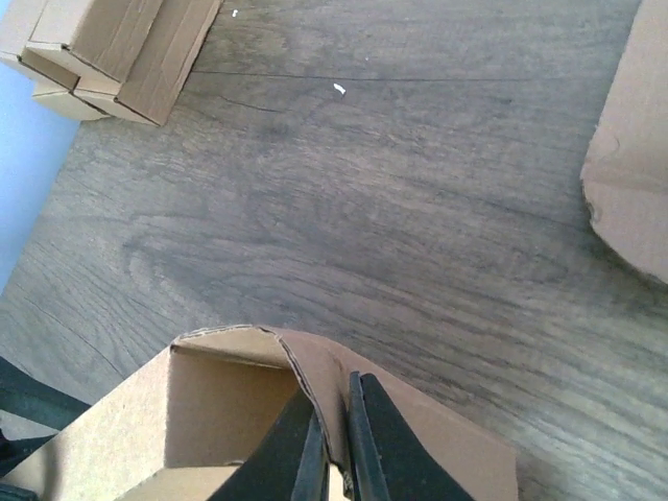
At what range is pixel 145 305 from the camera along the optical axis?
355 mm

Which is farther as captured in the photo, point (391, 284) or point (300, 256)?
point (300, 256)

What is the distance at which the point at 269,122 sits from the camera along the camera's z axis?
1.103 feet

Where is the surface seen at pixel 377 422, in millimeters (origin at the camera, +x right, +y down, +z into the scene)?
(8, 29, 69)

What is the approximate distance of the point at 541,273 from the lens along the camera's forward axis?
0.672 feet

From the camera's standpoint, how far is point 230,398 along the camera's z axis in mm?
107

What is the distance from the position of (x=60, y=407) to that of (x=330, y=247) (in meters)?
0.170

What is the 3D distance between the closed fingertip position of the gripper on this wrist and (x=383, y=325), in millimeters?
148

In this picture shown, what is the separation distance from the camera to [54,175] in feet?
1.829

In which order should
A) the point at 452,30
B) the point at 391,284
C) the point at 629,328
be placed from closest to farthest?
the point at 629,328 < the point at 391,284 < the point at 452,30

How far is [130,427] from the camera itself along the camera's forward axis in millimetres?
104

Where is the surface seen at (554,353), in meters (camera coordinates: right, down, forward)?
(0.106, 0.049, 0.193)

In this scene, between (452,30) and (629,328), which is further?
(452,30)

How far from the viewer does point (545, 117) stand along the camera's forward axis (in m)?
0.224

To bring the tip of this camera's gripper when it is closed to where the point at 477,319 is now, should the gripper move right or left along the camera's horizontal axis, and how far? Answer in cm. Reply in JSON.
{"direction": "right", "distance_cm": 7.5}

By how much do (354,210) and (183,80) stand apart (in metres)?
0.265

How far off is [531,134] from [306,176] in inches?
5.94

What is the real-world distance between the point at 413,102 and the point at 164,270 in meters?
0.247

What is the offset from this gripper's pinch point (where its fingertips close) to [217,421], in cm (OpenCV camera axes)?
(-3.1, 0.9, 0.8)

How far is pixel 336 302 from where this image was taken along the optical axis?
0.854ft

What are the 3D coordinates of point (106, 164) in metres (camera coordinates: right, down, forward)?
(-0.253, -0.097, 0.455)

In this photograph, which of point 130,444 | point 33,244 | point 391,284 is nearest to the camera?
point 130,444

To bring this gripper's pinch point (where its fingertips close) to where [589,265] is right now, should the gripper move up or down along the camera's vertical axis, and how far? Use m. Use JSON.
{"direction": "up", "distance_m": 0.027}

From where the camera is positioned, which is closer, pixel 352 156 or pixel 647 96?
pixel 647 96

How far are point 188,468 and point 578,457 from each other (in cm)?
17.0

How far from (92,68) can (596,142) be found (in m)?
0.393

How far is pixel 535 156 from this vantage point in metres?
0.221
